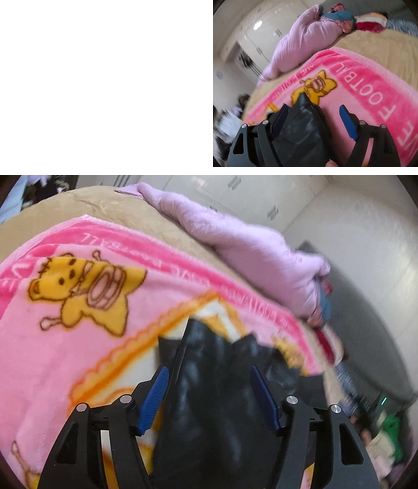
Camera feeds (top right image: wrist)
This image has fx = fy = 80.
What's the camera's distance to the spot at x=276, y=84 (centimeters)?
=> About 71.0 centimeters.
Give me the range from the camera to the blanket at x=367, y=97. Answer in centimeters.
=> Maybe 17.2 centimeters.
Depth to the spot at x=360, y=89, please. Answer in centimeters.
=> I'd estimate 20.0 centimeters.
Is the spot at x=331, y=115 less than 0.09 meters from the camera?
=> No
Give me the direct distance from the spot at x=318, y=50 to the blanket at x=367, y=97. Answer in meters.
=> Estimated: 0.527 meters.
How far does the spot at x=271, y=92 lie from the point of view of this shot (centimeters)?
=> It's 54.9 centimeters away.
